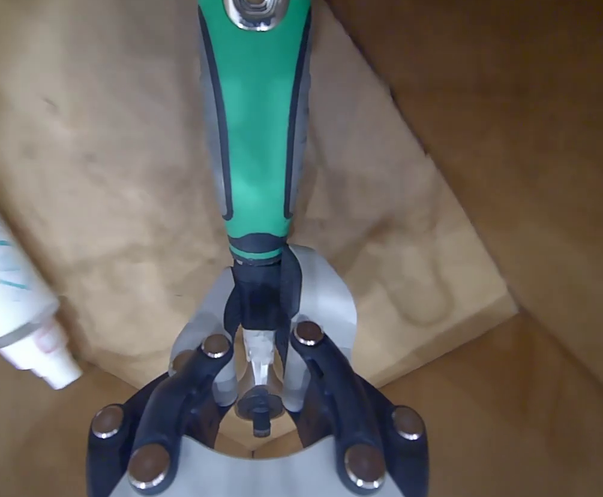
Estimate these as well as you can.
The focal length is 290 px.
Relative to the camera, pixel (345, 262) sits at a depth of 15cm.
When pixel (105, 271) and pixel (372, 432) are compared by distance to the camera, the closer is pixel (372, 432).
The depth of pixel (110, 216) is 12cm.
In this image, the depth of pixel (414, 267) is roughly 15cm.
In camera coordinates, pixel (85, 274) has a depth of 14cm.
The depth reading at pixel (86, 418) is 15cm.
